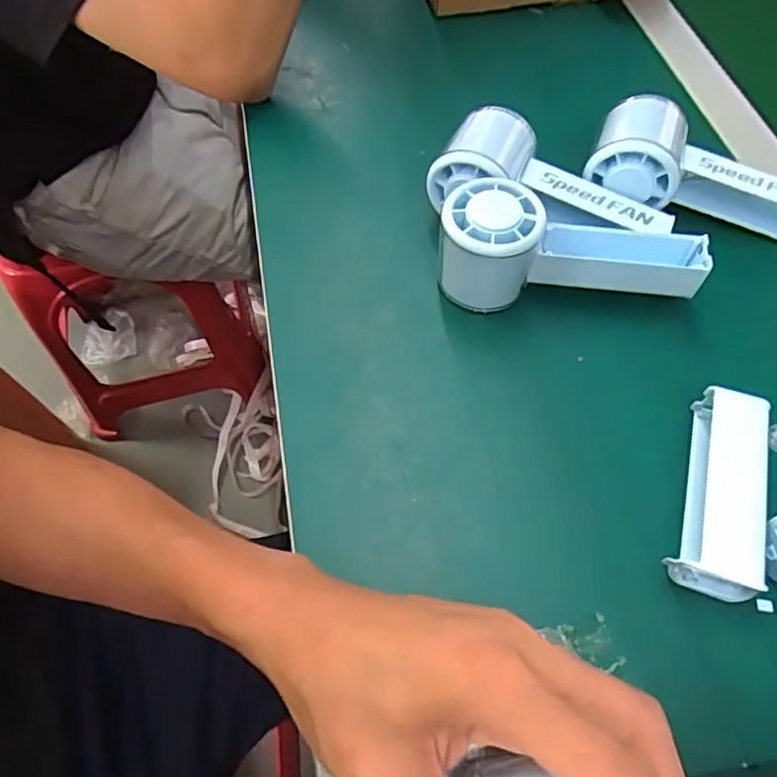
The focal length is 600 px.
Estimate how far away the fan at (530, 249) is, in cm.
35.2
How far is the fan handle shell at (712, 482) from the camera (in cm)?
29.7
